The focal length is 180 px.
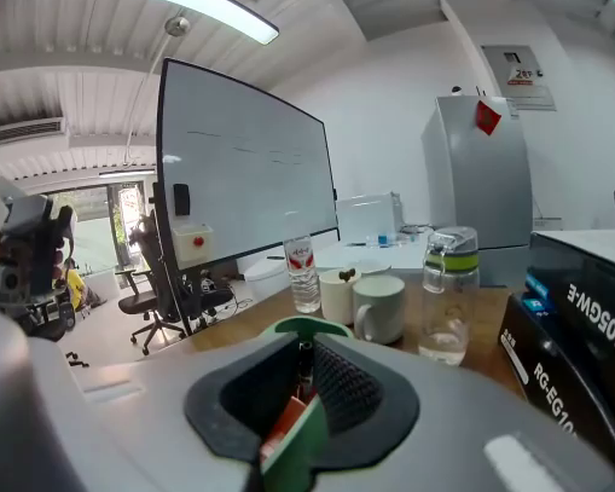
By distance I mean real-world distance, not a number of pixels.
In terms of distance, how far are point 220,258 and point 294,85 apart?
2457 millimetres

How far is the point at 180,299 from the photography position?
561mm

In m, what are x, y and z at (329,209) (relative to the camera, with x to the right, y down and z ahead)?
(0.170, -0.284, 1.403)

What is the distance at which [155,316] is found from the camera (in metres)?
1.476

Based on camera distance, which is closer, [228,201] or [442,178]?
[228,201]

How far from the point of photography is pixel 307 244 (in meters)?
0.390

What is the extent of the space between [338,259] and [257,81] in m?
2.839

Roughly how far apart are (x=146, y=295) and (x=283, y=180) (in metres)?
1.859

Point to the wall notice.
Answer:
[518,71]

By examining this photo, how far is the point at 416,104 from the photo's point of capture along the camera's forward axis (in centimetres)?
123.5

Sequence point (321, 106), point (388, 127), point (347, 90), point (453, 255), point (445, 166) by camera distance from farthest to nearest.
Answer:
point (321, 106) → point (347, 90) → point (388, 127) → point (445, 166) → point (453, 255)

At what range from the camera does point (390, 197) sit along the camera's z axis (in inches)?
31.75

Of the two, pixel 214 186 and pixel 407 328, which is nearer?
pixel 407 328

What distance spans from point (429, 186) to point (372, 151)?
2.034 ft

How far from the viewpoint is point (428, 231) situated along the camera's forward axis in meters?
1.066

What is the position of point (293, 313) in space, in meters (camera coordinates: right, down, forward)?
(-0.034, 0.160, 0.414)

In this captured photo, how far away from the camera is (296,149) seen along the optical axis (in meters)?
1.105

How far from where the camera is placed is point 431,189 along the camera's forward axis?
1.219 metres
